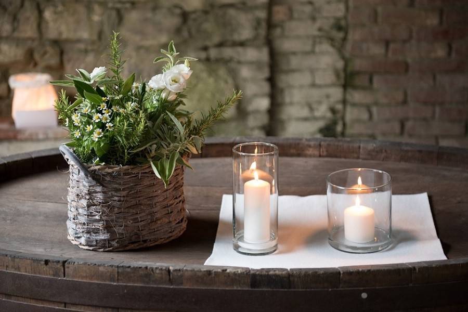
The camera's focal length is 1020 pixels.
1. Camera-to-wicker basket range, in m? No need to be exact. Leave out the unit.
2.0
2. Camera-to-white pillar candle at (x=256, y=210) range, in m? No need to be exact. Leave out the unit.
2.0
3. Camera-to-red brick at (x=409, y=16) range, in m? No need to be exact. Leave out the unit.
3.9
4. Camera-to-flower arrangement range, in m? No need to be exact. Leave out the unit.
2.0
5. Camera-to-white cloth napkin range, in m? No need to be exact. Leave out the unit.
2.1
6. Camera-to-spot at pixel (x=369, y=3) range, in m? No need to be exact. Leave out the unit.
3.9
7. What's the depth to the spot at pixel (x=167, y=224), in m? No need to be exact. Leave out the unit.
2.0
